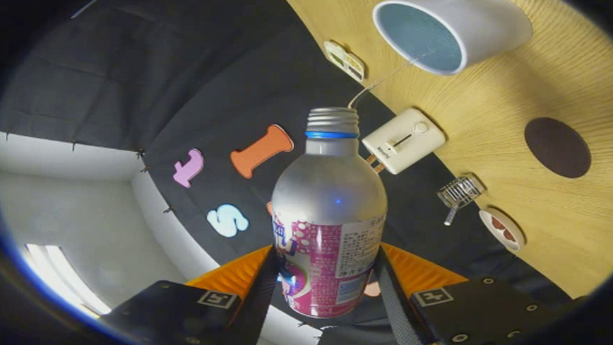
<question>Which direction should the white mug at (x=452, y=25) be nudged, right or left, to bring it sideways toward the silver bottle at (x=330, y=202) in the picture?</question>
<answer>Left</answer>
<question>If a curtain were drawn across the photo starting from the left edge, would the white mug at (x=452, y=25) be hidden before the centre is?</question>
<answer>No</answer>
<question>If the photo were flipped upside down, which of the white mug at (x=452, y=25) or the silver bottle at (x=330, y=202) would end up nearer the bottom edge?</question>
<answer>The white mug</answer>
